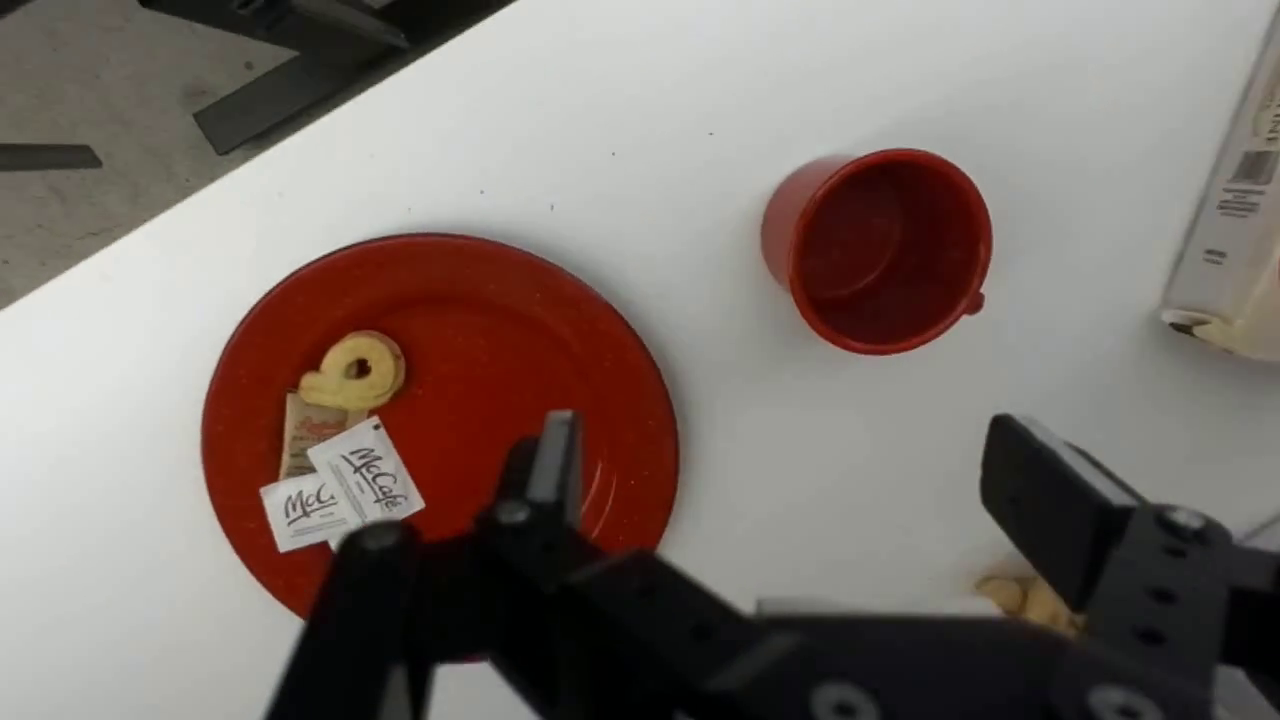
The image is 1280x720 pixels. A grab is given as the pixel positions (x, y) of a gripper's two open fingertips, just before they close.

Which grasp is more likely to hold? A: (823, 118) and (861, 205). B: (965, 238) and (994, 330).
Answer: A

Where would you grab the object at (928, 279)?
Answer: [[879, 202], [885, 112]]

